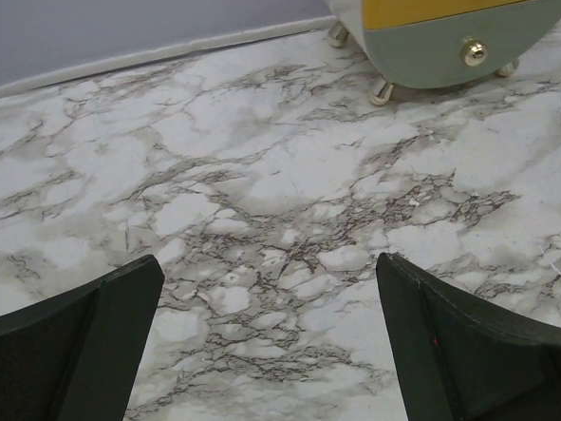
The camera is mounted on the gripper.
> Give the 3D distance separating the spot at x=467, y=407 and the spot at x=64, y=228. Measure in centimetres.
34.4 centimetres.
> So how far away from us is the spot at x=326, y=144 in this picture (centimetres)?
37.0 centimetres.
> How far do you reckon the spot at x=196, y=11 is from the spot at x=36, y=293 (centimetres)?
38.5 centimetres.
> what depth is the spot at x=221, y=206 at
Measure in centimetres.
33.2 centimetres.
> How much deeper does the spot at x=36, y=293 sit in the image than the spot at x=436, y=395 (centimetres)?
20.1 centimetres.
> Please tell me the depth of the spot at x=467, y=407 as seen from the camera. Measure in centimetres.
7.7 centimetres.
